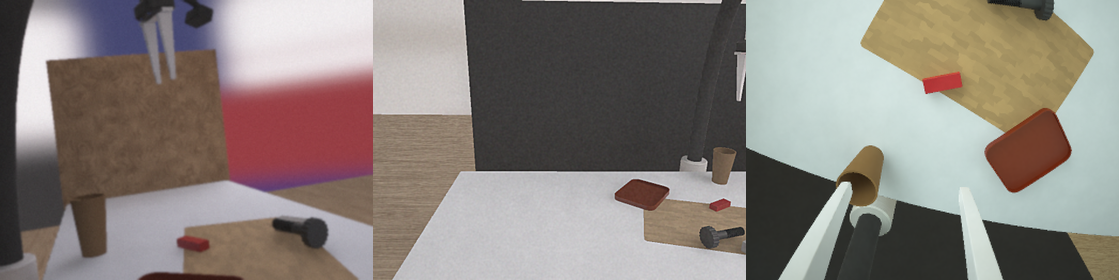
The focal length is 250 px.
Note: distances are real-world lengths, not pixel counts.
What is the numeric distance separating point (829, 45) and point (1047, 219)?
57.7cm

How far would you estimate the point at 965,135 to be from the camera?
438 mm

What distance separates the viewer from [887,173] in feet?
1.540

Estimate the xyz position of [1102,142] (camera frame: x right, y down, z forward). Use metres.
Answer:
(0.359, 0.011, 0.446)

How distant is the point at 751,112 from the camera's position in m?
0.420

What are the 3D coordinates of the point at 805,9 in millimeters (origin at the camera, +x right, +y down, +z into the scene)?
(-218, -219, 346)

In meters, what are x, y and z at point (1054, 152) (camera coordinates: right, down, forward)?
(0.236, 0.027, 0.447)

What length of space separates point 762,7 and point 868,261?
1.603 ft

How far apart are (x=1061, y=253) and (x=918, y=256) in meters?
0.589

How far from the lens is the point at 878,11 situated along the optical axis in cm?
35.2

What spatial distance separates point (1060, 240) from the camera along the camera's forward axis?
0.919 m

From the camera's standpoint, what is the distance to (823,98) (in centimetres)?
41.0

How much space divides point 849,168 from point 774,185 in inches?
22.30

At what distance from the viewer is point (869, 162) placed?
1.246 ft

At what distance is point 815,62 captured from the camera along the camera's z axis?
384 mm

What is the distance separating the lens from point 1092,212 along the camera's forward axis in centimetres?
52.2
